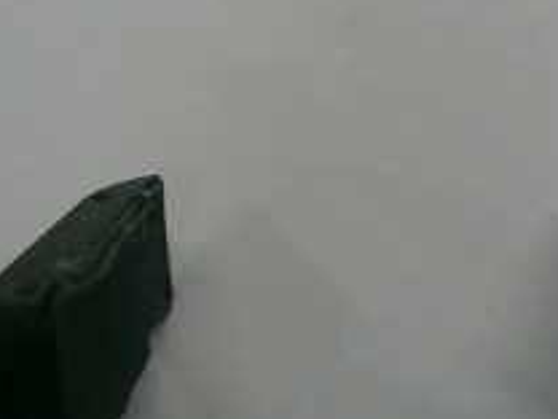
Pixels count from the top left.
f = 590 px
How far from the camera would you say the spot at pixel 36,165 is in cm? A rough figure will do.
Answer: 12cm
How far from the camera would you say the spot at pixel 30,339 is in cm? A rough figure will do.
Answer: 6cm
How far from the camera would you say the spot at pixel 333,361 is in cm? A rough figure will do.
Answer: 10cm
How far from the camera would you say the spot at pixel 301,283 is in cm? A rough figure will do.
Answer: 11cm
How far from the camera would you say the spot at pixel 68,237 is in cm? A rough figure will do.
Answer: 7cm
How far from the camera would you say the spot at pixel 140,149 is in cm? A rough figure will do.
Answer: 12cm
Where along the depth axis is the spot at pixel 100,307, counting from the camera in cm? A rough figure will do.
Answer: 7cm
